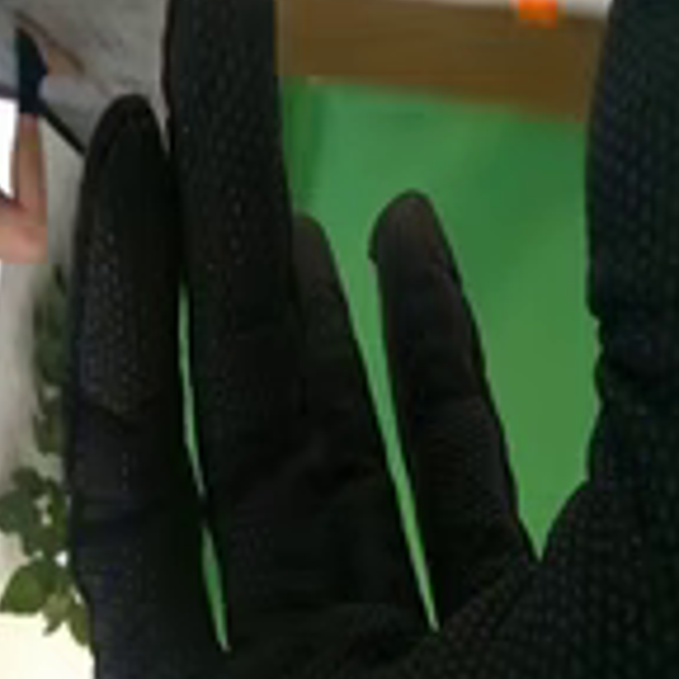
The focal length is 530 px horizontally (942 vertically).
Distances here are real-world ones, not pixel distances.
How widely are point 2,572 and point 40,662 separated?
356 mm

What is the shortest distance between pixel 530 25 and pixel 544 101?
0.124ft

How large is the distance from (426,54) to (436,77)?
0.042 ft

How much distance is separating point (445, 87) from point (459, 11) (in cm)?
4.0

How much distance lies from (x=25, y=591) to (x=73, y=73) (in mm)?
1411

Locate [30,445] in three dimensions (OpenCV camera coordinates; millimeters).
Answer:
(-1556, 301, 2716)

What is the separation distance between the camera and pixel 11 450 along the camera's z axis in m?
2.637

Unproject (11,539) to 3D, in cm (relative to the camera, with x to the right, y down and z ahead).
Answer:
(-160.5, 55.3, 264.1)

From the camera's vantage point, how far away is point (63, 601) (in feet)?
8.832

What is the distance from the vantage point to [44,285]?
9.152 feet

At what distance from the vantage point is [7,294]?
2606 millimetres

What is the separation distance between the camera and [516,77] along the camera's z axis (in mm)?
263

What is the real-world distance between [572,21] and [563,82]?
0.094ft

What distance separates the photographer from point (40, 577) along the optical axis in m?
2.649

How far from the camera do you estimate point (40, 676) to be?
109.12 inches

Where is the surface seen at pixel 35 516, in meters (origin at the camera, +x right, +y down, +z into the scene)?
(-1.497, 0.490, 2.654)

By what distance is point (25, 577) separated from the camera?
2612 mm

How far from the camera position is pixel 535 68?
255 mm
